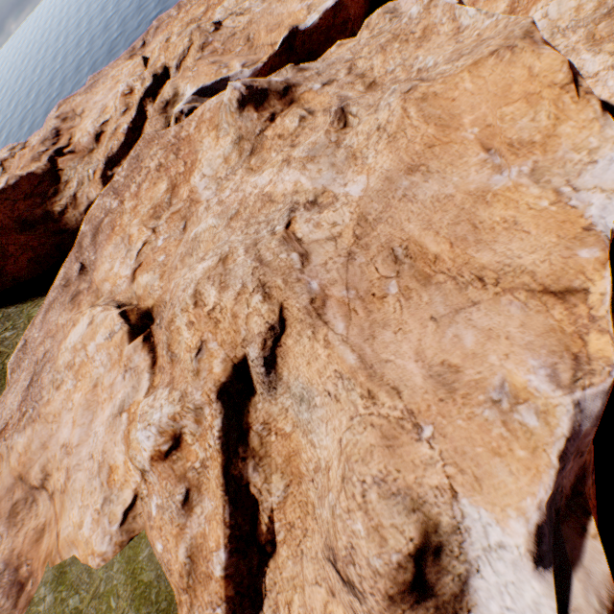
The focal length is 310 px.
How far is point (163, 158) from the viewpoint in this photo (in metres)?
26.7

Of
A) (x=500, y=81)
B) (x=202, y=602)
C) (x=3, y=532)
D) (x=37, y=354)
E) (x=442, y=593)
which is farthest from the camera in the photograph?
(x=37, y=354)

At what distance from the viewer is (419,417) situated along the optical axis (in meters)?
9.68

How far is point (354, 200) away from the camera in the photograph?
1566cm

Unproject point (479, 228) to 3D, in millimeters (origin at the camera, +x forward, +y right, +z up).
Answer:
(12836, 7200, 3269)

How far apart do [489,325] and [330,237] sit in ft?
26.4

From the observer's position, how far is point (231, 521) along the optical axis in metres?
12.4

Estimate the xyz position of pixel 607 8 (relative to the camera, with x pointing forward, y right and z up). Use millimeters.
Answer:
(20031, 19624, 19499)

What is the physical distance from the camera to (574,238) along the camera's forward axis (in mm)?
10773

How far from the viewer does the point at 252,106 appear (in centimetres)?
2294

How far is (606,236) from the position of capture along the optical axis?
10438mm

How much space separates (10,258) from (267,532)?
1498 inches

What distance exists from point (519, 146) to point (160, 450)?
2050cm

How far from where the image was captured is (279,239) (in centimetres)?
1569

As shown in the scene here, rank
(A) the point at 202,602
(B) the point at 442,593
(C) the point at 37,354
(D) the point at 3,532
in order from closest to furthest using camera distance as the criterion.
(B) the point at 442,593, (A) the point at 202,602, (D) the point at 3,532, (C) the point at 37,354

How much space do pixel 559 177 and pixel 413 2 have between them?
22109 mm

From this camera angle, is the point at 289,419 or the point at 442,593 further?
the point at 289,419

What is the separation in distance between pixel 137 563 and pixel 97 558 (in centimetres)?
223

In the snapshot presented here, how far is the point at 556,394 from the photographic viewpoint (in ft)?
30.3

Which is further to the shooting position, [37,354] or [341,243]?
[37,354]

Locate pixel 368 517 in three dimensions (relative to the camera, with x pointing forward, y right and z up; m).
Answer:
(9.27, 1.87, -6.36)

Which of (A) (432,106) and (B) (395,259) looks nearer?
(B) (395,259)

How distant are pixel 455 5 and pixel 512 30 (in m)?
7.49
